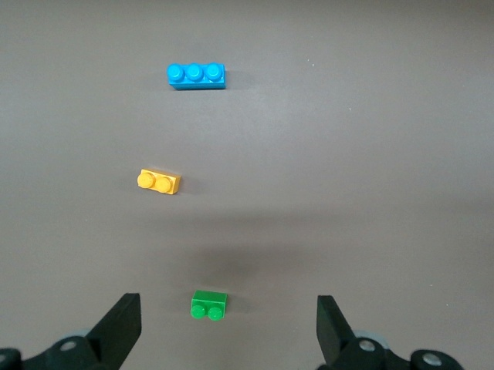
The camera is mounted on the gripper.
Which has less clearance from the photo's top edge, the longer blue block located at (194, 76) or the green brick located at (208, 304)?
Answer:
the longer blue block
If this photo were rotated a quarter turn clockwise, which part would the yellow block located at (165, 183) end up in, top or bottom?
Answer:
top
